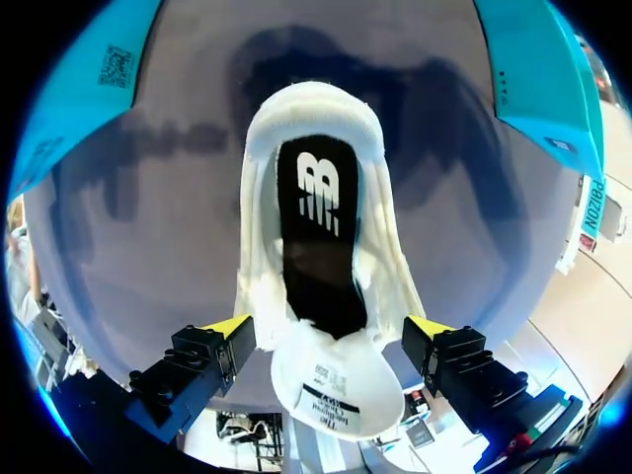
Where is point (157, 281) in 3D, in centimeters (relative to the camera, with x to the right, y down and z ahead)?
(-20.6, 4.7, 18.2)

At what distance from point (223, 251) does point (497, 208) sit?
35.4cm

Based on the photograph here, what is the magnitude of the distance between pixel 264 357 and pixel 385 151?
31.0 cm

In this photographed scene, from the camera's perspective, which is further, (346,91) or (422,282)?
(422,282)

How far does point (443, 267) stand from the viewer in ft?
0.818

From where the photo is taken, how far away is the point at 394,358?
33.4 centimetres

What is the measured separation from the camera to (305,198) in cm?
14.1

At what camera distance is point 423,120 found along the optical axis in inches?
6.35

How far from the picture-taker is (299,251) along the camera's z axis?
0.520 feet

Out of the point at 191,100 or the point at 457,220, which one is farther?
the point at 457,220

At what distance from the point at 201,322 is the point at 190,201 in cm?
15.7

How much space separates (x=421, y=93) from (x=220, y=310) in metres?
0.320

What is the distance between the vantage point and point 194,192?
15.4cm

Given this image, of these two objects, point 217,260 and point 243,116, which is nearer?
point 243,116

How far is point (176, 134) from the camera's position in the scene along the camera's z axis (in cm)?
12.7

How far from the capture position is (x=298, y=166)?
131 mm

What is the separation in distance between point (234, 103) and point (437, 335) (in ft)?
0.674

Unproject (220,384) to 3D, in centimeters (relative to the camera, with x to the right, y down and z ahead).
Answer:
(-4.7, 6.1, 6.5)

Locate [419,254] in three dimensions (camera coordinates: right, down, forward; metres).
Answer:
(0.105, 0.014, 0.230)

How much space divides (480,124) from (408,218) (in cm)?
15.5

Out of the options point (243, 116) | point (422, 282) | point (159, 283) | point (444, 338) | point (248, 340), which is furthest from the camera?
point (422, 282)

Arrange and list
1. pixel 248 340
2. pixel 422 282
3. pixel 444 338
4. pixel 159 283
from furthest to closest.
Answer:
pixel 422 282 > pixel 159 283 > pixel 248 340 > pixel 444 338

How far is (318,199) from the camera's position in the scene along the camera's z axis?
14.0 cm
